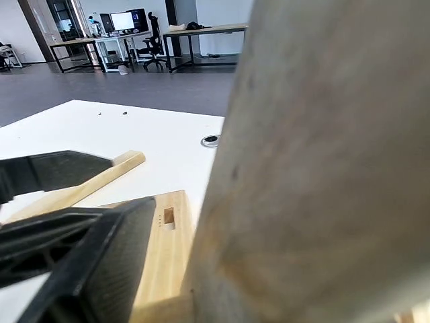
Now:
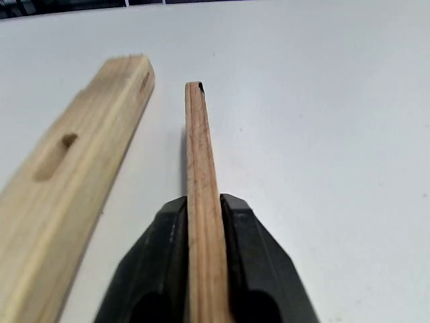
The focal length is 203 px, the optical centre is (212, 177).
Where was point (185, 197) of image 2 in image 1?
on the gripper
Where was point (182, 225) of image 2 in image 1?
on the gripper
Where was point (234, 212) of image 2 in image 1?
on the gripper
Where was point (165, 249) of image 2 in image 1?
on the gripper
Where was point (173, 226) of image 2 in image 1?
on the gripper
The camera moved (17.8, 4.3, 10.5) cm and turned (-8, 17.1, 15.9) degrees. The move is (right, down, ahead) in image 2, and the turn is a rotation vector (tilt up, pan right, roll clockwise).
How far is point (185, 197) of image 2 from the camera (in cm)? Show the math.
In image 1: it moves with the camera, so can't triangulate
Depth by eye ~ 8.6 cm
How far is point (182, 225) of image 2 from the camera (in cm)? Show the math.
In image 1: it moves with the camera, so can't triangulate
Depth by eye ~ 7.3 cm
